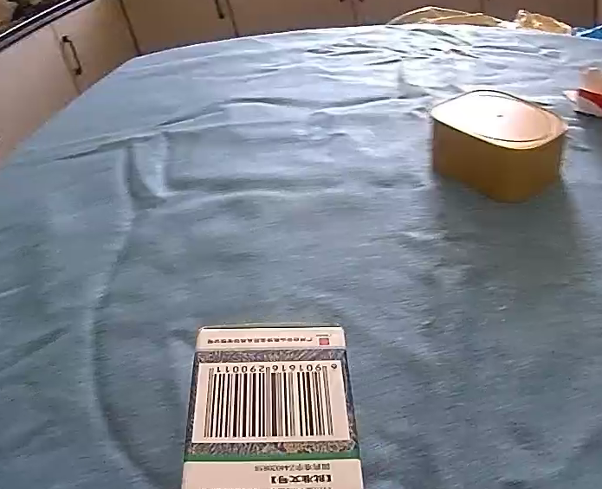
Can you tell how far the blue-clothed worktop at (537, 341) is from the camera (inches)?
7.1 inches
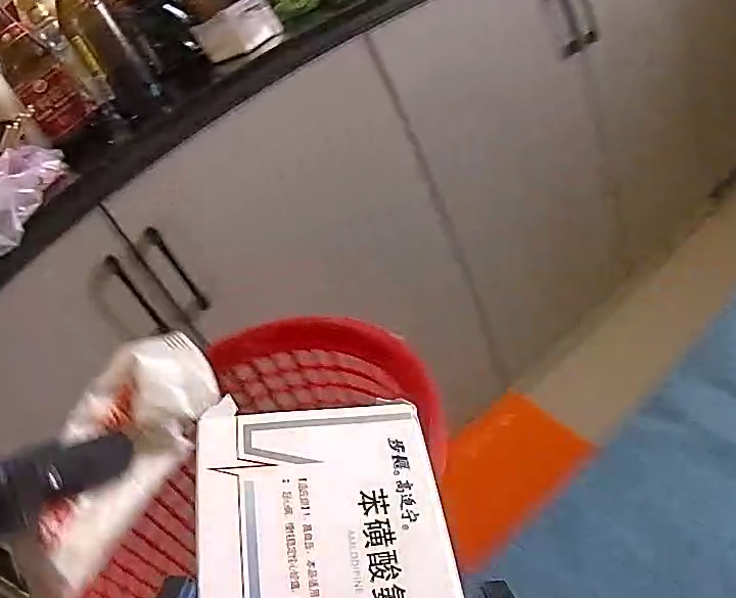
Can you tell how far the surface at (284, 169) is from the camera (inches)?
29.6 inches
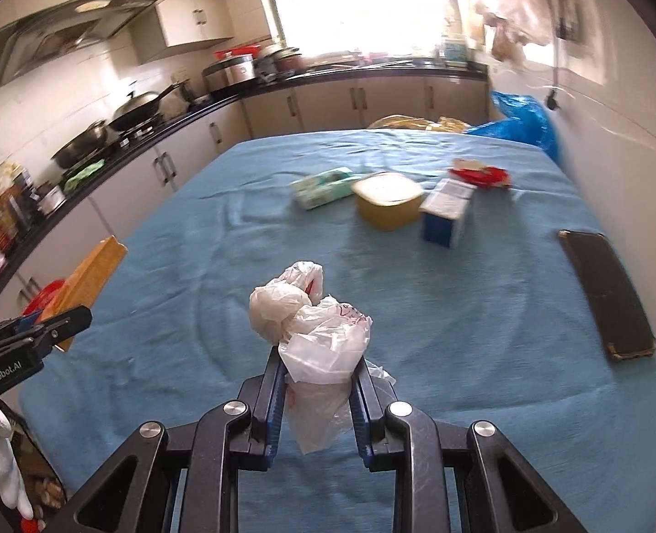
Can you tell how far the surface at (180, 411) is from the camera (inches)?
6.4 inches
